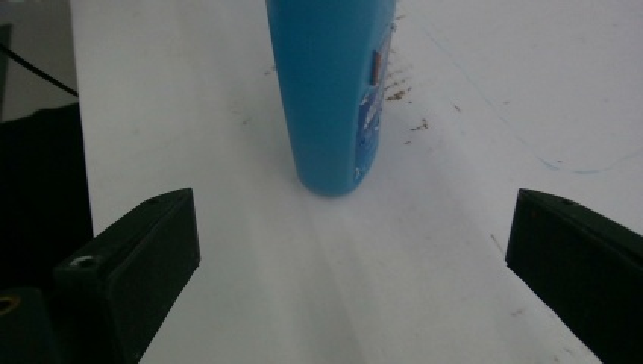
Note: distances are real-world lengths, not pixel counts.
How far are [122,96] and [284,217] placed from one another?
0.591 ft

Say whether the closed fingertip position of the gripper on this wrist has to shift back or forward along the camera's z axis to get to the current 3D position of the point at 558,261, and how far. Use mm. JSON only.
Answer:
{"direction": "back", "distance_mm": 34}

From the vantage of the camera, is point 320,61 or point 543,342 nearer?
point 320,61

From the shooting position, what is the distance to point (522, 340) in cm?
18.0

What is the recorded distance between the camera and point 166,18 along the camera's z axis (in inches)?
12.47

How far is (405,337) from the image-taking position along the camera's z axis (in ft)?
0.60

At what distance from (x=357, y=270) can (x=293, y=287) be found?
0.131ft

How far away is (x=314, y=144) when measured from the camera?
176 millimetres

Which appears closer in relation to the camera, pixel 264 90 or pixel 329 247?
pixel 329 247

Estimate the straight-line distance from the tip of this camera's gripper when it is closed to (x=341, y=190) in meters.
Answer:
0.10

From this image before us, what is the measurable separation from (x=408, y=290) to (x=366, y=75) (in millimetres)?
126

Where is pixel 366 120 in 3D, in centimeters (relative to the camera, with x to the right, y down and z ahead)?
(2.4, -3.2, 17.3)

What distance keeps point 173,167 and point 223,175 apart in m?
0.04

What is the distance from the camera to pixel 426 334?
18.4 centimetres

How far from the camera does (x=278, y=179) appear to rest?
0.23m

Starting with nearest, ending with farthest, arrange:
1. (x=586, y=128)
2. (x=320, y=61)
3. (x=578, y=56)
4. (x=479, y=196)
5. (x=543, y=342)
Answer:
(x=320, y=61) → (x=543, y=342) → (x=479, y=196) → (x=586, y=128) → (x=578, y=56)

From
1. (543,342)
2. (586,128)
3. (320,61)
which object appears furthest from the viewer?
(586,128)

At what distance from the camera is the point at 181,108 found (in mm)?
265

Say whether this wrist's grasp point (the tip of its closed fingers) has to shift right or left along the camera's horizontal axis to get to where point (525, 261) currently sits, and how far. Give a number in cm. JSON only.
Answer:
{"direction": "right", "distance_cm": 4.7}

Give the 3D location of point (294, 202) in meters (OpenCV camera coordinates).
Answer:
(-0.018, 0.014, 0.224)

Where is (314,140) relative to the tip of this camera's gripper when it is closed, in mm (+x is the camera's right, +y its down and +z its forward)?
(-12, -28, 61)

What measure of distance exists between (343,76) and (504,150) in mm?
154

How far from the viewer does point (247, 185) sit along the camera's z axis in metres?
0.23

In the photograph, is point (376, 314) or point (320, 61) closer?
point (320, 61)

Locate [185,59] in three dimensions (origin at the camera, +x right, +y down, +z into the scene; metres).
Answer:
(-0.119, -0.107, 0.290)

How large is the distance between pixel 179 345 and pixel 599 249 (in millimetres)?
200

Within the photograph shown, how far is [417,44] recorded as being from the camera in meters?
0.29
